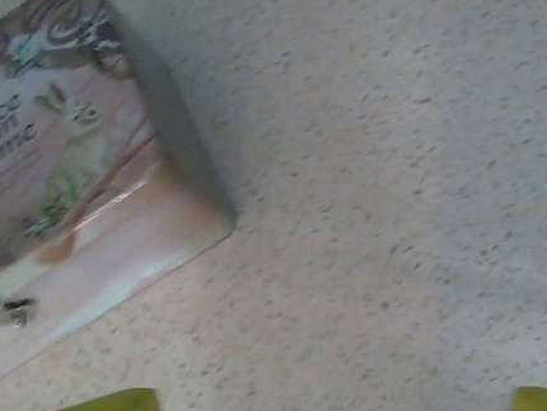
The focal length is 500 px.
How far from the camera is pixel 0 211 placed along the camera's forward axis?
0.270 metres

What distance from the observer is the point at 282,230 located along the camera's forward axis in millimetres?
300

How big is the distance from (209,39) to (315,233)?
0.611 ft

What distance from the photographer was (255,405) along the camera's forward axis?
10.45 inches

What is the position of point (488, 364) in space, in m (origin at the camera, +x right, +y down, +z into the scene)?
(0.105, 0.078, 0.229)

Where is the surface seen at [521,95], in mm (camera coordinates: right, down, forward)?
(144, -65, 276)

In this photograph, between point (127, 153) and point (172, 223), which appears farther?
point (172, 223)

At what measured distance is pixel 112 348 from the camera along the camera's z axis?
313 millimetres

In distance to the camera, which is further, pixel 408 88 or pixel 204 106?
pixel 204 106

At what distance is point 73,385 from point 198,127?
18.6cm

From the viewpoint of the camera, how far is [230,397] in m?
0.272

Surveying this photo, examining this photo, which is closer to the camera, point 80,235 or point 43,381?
point 80,235

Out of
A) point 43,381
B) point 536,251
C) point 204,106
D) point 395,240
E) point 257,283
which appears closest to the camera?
point 536,251

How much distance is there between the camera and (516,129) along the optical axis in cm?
26.9

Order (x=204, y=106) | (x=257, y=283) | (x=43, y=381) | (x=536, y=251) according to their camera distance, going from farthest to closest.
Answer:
1. (x=204, y=106)
2. (x=43, y=381)
3. (x=257, y=283)
4. (x=536, y=251)

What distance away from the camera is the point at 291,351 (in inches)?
10.60

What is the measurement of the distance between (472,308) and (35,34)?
0.298 metres

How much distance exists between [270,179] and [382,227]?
0.081 metres

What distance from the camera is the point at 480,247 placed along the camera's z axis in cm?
25.1

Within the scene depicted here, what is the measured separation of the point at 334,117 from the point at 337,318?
0.129m

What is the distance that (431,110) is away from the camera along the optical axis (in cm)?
29.4

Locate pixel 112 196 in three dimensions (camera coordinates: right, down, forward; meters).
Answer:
(-0.076, -0.004, 0.245)

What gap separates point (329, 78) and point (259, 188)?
3.47 inches
